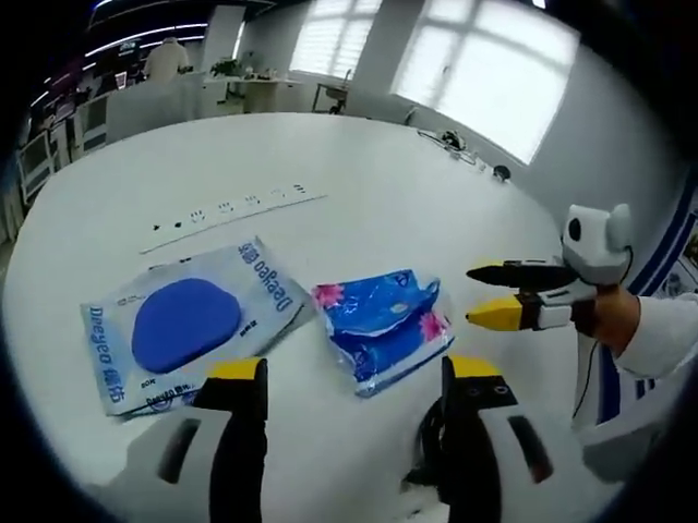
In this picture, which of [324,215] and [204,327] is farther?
[324,215]

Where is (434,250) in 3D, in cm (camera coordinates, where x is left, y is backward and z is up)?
(-12.5, -34.7, 1.5)

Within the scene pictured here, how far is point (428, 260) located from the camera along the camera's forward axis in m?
0.321

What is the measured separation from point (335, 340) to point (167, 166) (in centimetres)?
44.8

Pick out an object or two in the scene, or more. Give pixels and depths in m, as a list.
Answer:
- wipes pack (191,321): 0.150 m
- blue tissue pack (382,328): 0.199 m
- white counter (360,185): 0.425 m

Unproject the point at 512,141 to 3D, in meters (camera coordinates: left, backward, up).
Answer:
(-1.465, -1.568, 1.107)

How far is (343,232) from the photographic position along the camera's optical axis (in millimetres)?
308

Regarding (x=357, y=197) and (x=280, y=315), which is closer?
(x=280, y=315)

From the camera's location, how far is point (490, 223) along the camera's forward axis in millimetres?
521

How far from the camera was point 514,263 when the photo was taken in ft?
0.730

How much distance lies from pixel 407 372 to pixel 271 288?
5.74 inches

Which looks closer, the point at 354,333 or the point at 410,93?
the point at 354,333

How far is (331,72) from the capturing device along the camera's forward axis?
2.549 m

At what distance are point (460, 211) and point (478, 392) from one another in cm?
50.3

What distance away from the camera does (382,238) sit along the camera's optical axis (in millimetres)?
326

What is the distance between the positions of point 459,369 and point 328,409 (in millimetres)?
113

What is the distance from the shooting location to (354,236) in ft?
1.016

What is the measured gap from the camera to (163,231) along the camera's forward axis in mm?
211
